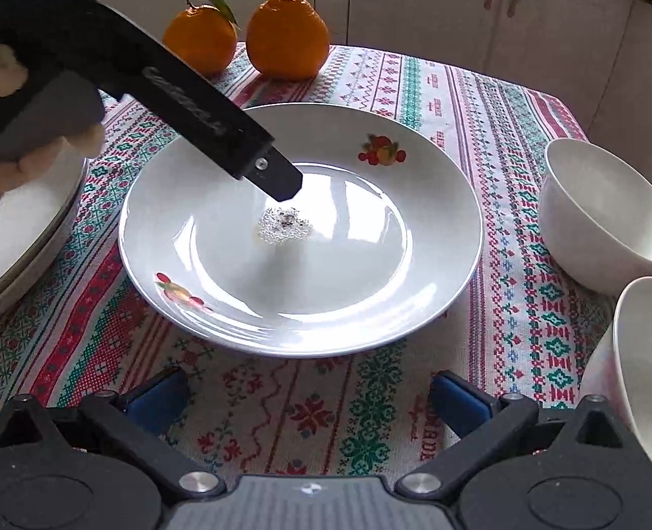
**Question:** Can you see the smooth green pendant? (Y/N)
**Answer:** N

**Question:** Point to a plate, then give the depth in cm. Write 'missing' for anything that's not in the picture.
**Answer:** (x=350, y=282), 18.5 cm

